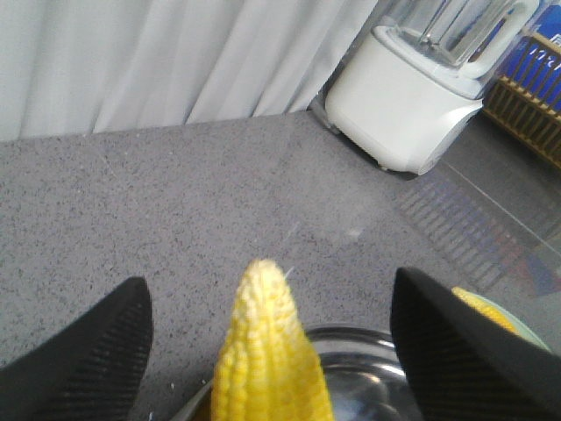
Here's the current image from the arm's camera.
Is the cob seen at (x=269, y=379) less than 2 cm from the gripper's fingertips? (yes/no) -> No.
